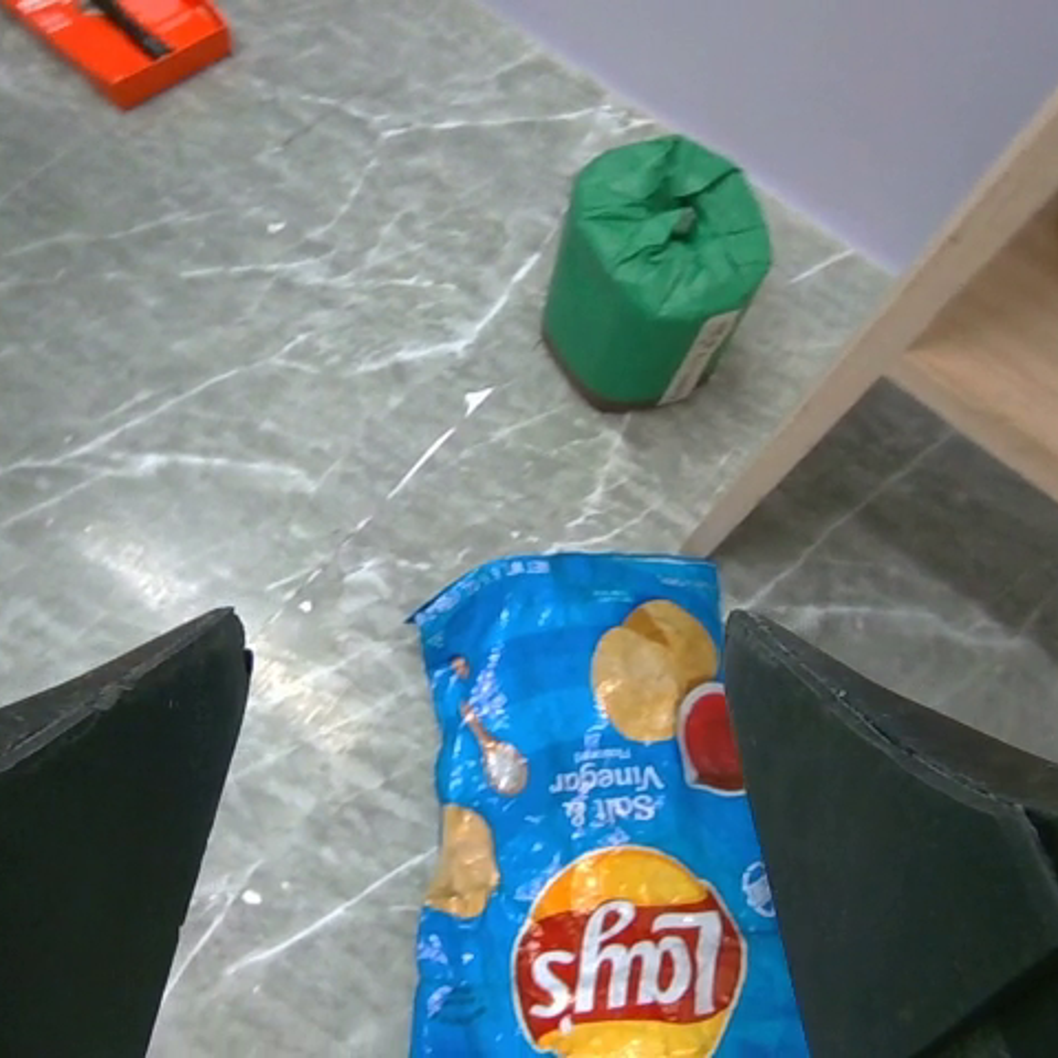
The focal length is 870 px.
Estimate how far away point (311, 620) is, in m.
0.46
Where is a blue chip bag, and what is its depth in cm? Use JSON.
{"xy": [596, 924], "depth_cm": 38.0}
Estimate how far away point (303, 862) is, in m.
0.41
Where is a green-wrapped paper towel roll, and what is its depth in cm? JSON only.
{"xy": [664, 243], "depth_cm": 44.1}
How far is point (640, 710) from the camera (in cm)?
42.0
